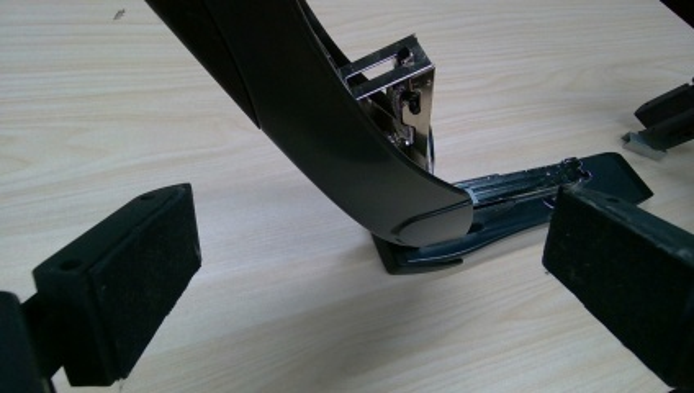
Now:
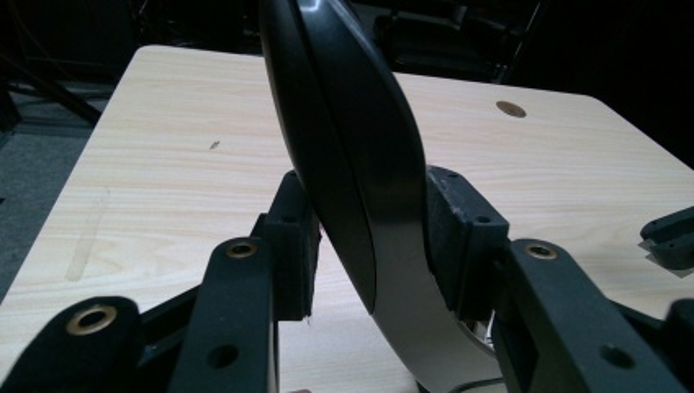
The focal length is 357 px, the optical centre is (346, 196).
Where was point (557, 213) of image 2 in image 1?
[520, 60]
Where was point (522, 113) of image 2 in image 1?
out of view
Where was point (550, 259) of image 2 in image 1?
on the gripper
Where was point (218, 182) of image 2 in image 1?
[131, 58]
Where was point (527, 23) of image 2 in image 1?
out of view
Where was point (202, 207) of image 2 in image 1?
[115, 87]
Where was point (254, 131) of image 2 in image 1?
out of view
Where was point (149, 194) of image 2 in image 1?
[46, 78]
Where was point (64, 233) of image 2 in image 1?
out of view
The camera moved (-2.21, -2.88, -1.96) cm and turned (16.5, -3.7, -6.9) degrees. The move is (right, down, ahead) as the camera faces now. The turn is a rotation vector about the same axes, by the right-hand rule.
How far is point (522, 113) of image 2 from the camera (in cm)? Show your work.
Same point in image 1: out of view, so can't triangulate
Estimated depth ≈ 56.5 cm
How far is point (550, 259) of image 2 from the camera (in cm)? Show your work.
Same point in image 1: it moves with the camera, so can't triangulate
Estimated depth ≈ 7.2 cm
